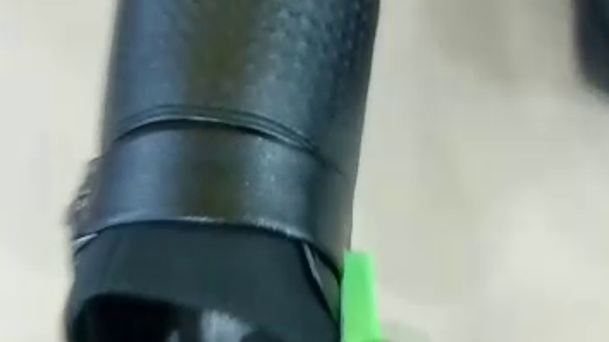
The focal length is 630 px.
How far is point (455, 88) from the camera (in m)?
0.362
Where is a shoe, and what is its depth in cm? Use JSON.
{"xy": [212, 215], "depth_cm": 12.1}
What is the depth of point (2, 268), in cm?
44.1
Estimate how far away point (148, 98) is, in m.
0.138
